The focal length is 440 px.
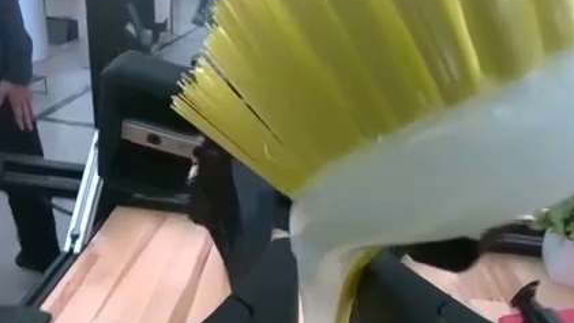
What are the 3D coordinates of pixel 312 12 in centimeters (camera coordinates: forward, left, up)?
(7.9, -0.5, 2.6)

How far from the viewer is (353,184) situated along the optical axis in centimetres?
8.4

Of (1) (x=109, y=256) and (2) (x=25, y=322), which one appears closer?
(2) (x=25, y=322)

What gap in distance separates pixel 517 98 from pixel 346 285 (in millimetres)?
47

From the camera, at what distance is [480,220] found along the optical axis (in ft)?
0.247

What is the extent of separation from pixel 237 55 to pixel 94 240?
1.779 ft

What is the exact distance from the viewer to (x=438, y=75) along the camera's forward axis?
77mm

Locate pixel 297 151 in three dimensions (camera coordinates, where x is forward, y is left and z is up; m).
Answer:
(0.090, -0.002, 0.002)

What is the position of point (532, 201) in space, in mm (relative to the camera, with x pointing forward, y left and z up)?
(73, -40, -7)

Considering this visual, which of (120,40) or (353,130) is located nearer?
(353,130)

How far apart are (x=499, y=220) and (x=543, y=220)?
547 millimetres

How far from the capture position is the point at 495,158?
7.3 centimetres

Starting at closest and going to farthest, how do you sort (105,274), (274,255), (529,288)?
1. (274,255)
2. (529,288)
3. (105,274)

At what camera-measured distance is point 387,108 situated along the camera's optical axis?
0.081 metres

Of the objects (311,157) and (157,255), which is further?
(157,255)

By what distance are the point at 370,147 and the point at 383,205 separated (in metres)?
0.011

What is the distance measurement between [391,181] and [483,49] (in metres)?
0.027

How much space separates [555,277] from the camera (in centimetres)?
57.3

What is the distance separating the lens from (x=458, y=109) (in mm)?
77

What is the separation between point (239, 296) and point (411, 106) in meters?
0.045

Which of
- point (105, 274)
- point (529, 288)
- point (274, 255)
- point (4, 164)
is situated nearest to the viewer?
point (274, 255)

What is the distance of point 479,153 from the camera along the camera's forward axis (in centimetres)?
7.4

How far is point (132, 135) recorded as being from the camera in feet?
0.655
